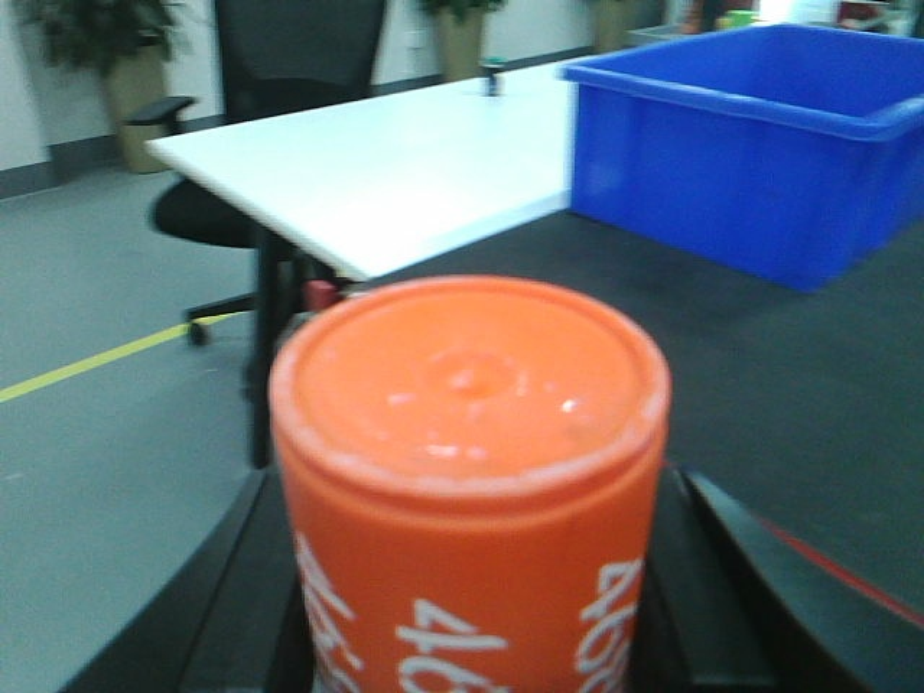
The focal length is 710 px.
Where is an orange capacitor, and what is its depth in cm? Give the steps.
Pixel: (469, 464)
Edges: (282, 484), (657, 484)
Size in pixels = 657 - 282 = 375 px
True size ≈ 4.1 cm
Distance = focal length * true size / size in pixels = 710 * 4.1 / 375 = 7.8 cm
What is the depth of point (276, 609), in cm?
8.2
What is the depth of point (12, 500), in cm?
157.2
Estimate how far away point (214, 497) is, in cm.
158.0
